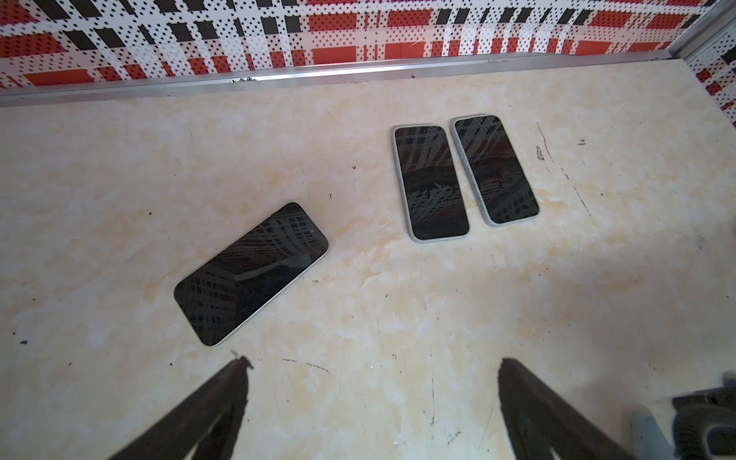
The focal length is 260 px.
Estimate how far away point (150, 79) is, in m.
0.361
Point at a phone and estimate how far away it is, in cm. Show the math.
Pixel: (427, 178)
Edge pixels: (419, 125), (441, 240)
Apparent size = sqrt((441 - 419)^2 + (240 - 125)^2) = 117 px
Real size: about 14.8 cm
Distance = focal length * real size / apparent size = 260 * 14.8 / 117 = 32.9 cm
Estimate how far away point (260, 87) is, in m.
0.354
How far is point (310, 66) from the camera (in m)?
0.404
